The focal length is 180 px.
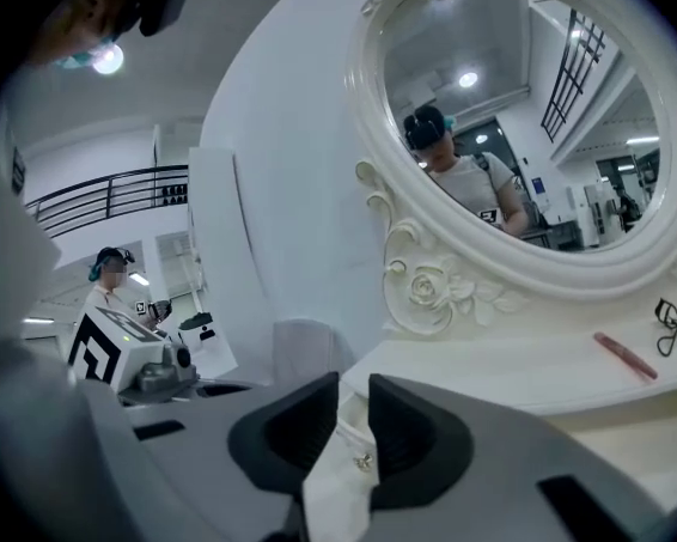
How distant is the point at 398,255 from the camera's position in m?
0.279

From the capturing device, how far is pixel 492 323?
0.189 m

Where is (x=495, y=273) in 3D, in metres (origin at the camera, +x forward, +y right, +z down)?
(0.174, 0.192, 0.000)

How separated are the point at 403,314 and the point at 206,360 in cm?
130.5

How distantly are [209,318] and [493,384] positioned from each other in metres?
2.179

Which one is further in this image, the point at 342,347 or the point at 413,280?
the point at 342,347

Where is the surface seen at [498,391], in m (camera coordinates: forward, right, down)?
(0.114, 0.155, 0.118)

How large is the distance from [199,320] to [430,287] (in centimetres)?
214.0

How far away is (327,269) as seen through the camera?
1.586 ft

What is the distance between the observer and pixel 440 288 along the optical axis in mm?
224

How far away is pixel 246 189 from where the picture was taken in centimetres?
81.7

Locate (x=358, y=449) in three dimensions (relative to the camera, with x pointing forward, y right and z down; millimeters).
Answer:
(151, 17, 204)

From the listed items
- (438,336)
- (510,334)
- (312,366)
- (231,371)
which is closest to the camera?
(510,334)

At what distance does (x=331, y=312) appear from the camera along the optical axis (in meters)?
0.506

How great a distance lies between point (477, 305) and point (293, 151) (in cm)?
59.9

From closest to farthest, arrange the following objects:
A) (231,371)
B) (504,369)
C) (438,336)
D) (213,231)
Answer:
(504,369), (438,336), (231,371), (213,231)

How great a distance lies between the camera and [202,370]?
2.654 feet

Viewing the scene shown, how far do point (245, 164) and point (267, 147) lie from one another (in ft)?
0.856

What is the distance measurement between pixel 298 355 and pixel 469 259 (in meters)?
0.617

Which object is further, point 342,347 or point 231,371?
point 231,371

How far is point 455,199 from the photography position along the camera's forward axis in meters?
0.198

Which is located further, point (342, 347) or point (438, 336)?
point (342, 347)

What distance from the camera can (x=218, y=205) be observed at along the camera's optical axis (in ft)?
2.699
